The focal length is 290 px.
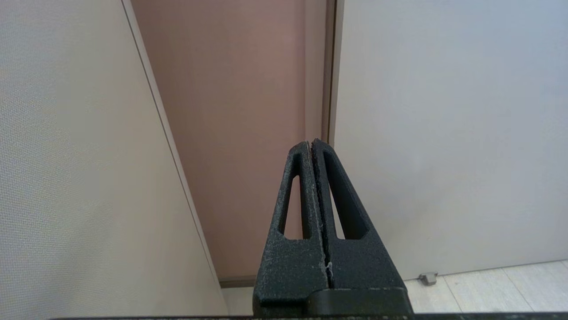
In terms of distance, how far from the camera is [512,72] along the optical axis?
49.7cm

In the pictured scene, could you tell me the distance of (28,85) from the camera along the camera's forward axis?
0.223m

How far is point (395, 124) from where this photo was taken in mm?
542

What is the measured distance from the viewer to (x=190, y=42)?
19.86 inches

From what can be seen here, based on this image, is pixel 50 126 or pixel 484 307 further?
pixel 484 307

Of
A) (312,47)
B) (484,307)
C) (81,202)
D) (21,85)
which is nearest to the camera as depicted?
(21,85)

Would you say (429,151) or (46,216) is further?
(429,151)

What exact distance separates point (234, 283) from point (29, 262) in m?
0.741

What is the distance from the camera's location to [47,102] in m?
0.239

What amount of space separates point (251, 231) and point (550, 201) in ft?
2.468

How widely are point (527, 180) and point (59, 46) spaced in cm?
87.1

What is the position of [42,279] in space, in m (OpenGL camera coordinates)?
(-0.188, -0.090, -0.221)

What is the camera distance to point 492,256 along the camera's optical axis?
81.8 cm

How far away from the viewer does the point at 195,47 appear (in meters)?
0.510

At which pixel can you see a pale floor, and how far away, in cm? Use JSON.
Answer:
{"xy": [479, 289], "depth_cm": 82.3}

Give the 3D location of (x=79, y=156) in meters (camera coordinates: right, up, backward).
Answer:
(-0.197, 0.007, -0.274)

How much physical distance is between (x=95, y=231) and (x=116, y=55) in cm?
21.2

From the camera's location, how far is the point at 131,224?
1.172 feet
